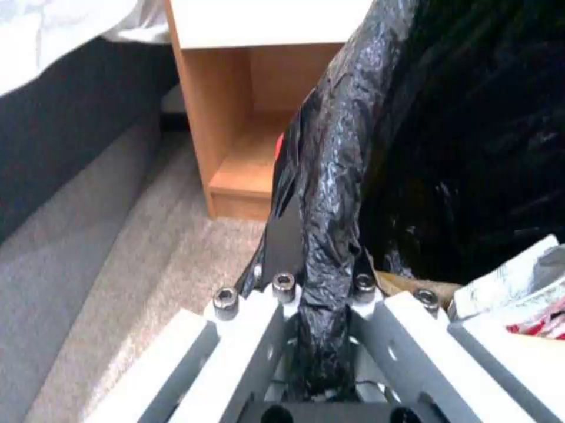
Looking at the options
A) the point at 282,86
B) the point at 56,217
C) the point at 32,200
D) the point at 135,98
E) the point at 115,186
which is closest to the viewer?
the point at 32,200

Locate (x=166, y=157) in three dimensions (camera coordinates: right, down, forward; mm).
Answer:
(-332, -120, 805)

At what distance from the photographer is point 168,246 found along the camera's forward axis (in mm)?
574

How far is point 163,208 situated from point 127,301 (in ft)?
0.67

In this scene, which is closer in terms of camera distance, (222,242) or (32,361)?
(32,361)

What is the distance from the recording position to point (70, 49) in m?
0.32

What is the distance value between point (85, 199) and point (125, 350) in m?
0.21

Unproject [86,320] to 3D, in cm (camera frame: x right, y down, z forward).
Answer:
(-33.0, 13.3, 47.1)

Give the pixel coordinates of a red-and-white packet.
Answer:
(538, 321)

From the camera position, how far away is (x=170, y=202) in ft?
2.19

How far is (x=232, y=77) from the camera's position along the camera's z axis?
642 millimetres

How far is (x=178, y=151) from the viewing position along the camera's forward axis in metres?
0.82

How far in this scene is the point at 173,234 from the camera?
1.955 ft

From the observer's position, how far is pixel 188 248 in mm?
567

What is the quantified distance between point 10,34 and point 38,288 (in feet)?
0.85

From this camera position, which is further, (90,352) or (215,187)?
(215,187)

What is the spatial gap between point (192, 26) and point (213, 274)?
30.9cm

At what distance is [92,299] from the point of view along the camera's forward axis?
19.63 inches
